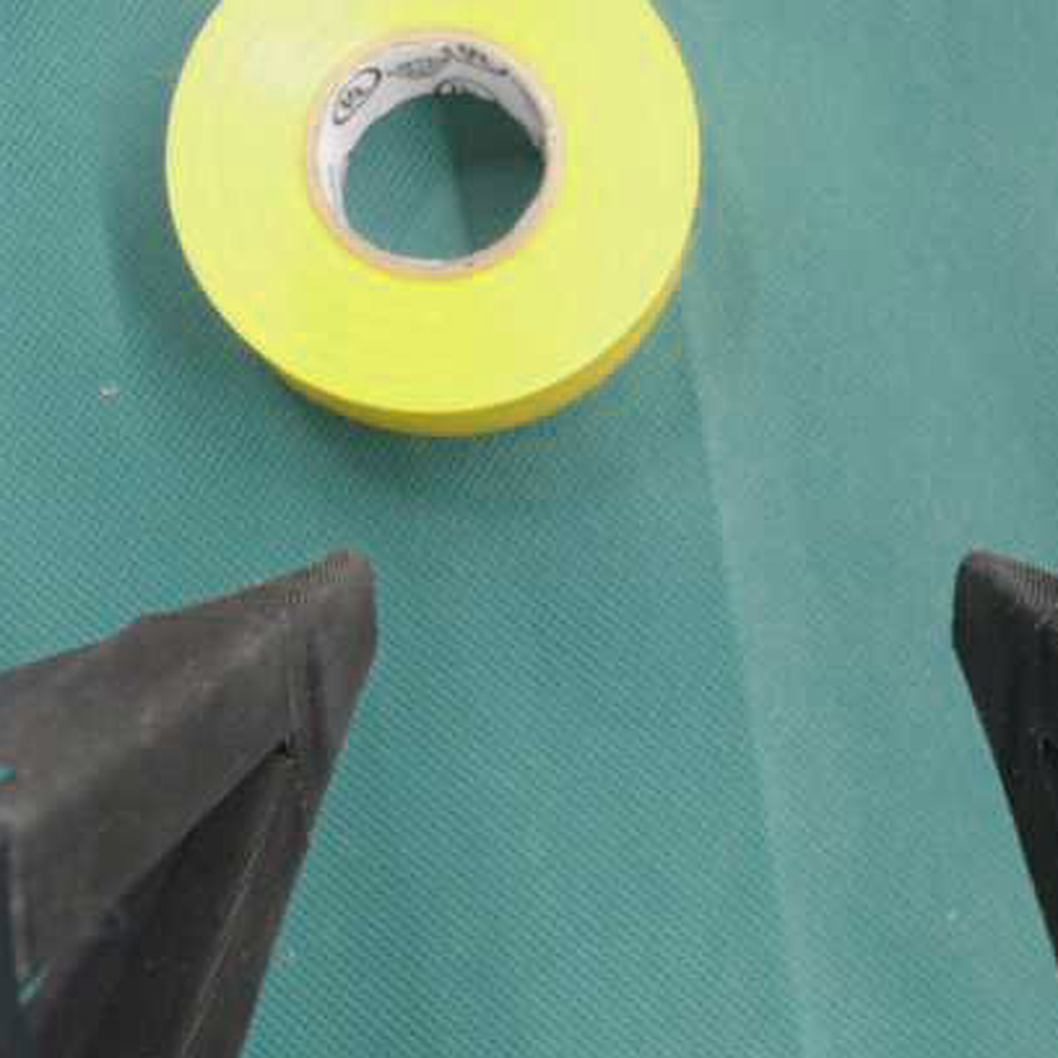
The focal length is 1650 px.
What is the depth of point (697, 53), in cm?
25.2
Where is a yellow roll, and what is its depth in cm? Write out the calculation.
Pixel: (365, 14)
Endpoints: (167, 175), (697, 175)
Size in pixels = 697 - 167 = 530 px
True size ~ 7.4 cm
Distance = focal length * true size / size in pixels = 1650 * 7.4 / 530 = 23.0 cm
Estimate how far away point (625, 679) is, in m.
0.239
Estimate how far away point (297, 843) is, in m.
0.149
